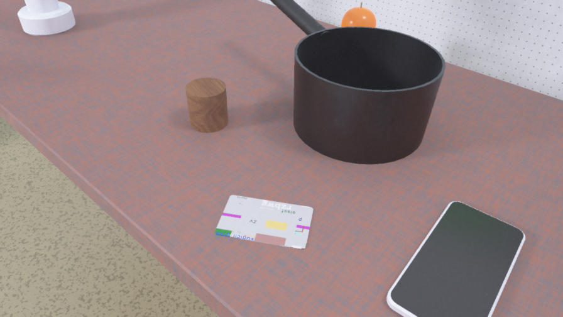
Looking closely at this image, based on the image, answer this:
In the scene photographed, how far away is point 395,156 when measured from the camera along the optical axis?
478 mm

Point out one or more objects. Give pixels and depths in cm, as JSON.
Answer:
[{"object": "pot", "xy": [359, 111], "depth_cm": 43.4}, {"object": "phone", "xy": [458, 266], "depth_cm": 35.9}, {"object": "cylinder", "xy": [207, 104], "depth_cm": 49.4}, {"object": "card", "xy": [266, 222], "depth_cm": 40.4}]

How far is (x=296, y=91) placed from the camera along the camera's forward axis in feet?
1.600

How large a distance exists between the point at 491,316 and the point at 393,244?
3.74 inches

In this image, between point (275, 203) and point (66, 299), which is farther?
point (66, 299)

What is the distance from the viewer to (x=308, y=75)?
44.6 centimetres

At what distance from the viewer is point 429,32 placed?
0.912 meters

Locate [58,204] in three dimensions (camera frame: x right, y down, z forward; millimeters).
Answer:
(-676, 140, 1275)

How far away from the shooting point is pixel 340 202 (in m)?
0.428

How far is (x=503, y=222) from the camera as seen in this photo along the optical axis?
400mm

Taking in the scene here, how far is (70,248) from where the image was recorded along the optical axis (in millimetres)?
1148

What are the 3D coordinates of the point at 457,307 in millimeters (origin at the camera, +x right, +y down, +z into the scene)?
(137, 116, 329)

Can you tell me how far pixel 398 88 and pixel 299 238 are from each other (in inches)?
11.17

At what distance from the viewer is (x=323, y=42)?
1.788 ft

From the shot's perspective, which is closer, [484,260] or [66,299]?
[484,260]

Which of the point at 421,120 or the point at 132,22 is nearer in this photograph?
the point at 421,120

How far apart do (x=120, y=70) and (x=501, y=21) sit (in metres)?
0.699

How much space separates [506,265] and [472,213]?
0.203 ft
